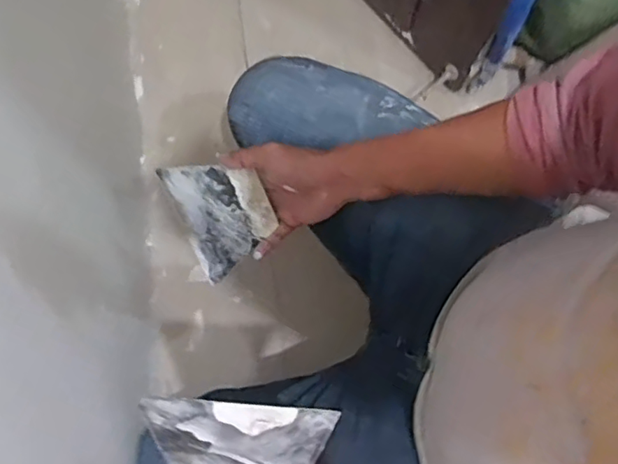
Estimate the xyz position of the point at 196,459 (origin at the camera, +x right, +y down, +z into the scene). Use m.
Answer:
(-0.083, 0.167, 0.412)

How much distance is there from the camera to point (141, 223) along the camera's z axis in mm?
835

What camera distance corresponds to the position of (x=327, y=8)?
3.103 ft

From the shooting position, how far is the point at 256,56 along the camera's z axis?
950 millimetres

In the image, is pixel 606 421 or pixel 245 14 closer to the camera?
pixel 606 421

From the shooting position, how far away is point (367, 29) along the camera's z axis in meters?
0.965

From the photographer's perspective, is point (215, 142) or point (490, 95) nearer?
point (215, 142)

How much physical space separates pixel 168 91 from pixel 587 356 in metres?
0.777

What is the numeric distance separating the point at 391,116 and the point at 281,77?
0.450 feet

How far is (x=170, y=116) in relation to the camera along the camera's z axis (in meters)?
0.923

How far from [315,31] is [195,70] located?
8.47 inches

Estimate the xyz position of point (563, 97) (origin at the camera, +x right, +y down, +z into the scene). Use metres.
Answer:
(0.206, -0.109, 0.455)

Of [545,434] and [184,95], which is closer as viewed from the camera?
[545,434]

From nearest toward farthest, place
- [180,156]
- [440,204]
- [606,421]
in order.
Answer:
[606,421]
[440,204]
[180,156]

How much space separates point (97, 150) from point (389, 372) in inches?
21.27

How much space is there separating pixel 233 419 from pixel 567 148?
0.330 metres

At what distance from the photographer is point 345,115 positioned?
602 mm

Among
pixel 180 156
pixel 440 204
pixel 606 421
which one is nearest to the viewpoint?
pixel 606 421

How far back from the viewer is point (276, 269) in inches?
37.92

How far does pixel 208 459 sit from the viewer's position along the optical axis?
1.348ft

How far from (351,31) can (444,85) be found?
18.3cm

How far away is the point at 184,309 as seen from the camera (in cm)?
86.4

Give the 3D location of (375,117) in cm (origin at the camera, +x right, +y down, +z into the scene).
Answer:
(7.1, -12.2, 59.7)
